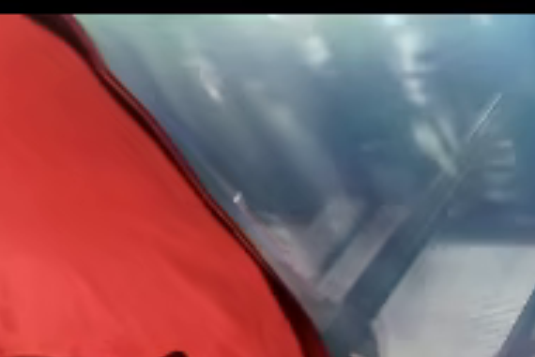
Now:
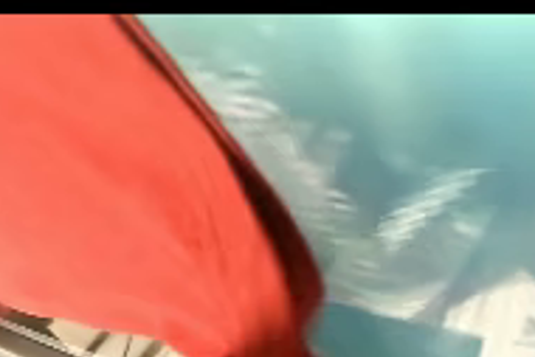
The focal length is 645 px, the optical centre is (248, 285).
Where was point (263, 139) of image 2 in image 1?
[279, 256]
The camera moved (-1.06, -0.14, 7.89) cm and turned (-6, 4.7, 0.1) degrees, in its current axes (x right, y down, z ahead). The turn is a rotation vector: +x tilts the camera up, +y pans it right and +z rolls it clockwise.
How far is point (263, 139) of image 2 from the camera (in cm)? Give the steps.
In image 1: (279, 256)
Lens distortion: small
Corrected for the turn = (279, 256) rotated by (6, -4.7, -0.1) degrees = (226, 188)
Parallax in y = 188 − 139 = 49 px
Pixels from centre = 188 − 285 = -97 px
Depth = (focal length × move down − pixels from centre × move ahead) / parallax = (645 × (-0.14) − (-97) × 7.89) / 49 = (-90.3 − (-765.33)) / 49 = 675.03 / 49 = 13.8 cm
